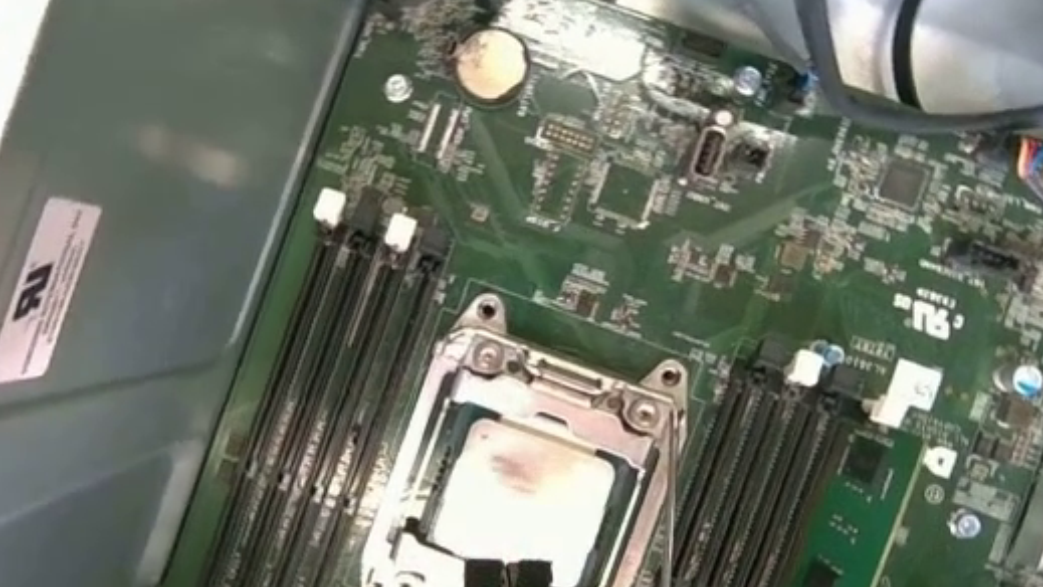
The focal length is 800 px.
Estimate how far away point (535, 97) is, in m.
0.231
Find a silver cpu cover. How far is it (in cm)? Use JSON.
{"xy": [535, 455], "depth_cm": 22.2}
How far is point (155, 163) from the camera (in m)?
0.145
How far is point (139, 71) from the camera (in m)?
0.128
